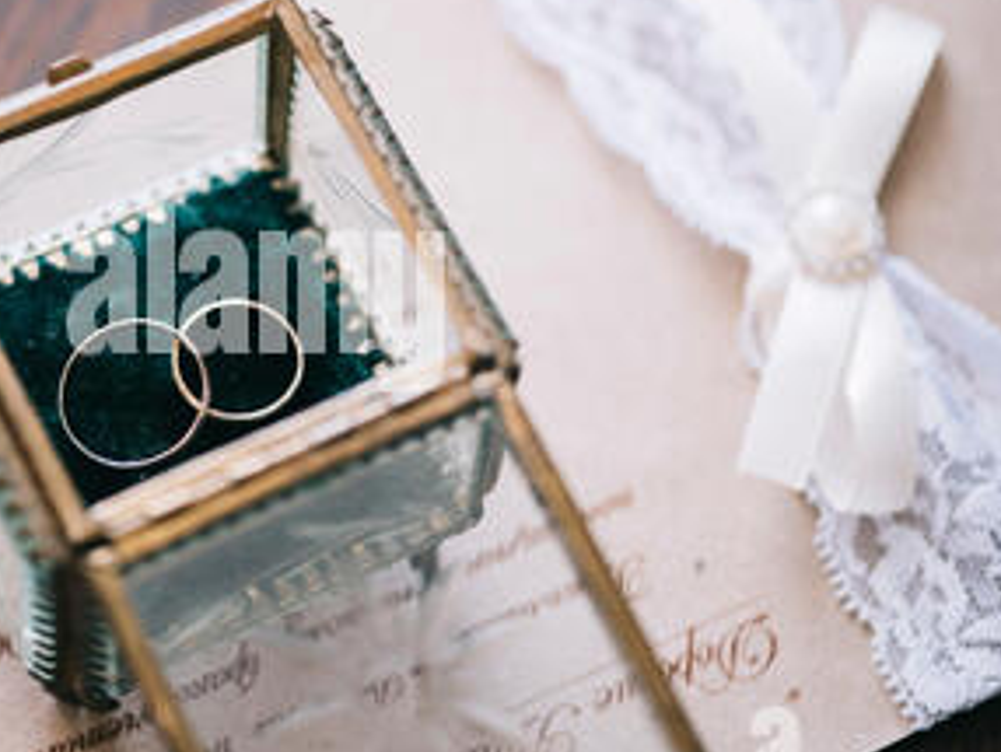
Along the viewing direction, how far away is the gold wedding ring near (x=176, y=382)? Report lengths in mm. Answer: 327
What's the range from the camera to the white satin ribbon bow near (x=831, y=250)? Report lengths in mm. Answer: 358
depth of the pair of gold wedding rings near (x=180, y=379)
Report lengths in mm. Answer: 328
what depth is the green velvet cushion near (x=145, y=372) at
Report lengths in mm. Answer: 327
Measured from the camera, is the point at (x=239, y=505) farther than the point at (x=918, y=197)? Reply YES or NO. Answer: NO
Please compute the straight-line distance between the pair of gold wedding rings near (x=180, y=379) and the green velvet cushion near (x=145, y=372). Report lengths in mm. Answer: 5
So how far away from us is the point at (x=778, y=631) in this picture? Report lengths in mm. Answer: 354
